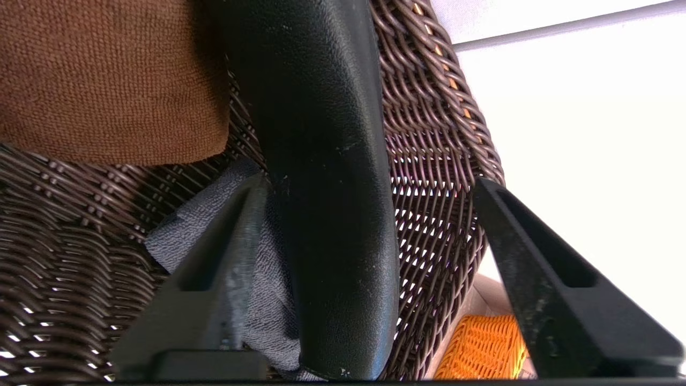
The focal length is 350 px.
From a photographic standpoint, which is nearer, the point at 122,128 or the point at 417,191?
the point at 122,128

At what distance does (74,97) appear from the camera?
10.3 centimetres

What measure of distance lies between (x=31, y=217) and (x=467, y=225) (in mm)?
222

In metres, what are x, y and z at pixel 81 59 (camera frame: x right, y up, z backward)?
(-0.074, 0.039, -0.097)

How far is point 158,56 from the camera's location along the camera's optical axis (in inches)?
4.16

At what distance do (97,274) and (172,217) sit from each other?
35 mm

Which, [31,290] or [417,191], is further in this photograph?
[417,191]

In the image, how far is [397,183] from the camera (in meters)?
0.259

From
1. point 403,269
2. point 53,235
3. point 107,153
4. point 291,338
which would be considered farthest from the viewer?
point 403,269

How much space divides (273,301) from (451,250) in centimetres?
11.8

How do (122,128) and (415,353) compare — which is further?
(415,353)

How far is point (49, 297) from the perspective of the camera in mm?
115

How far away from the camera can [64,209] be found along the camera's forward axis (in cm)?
15.2

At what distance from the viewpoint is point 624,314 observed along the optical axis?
73 millimetres

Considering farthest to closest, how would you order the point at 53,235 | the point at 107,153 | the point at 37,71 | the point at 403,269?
1. the point at 403,269
2. the point at 53,235
3. the point at 107,153
4. the point at 37,71

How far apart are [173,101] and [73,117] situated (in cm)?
2.9

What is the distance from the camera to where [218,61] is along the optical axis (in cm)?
12.1

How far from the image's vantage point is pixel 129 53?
0.101 m

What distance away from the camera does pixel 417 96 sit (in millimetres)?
187

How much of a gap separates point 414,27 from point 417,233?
0.133 m

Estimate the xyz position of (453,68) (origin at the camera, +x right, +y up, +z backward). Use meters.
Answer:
(0.054, 0.062, -0.169)

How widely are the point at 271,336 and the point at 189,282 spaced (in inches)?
3.75

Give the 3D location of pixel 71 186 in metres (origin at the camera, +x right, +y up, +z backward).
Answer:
(-0.120, 0.004, -0.152)
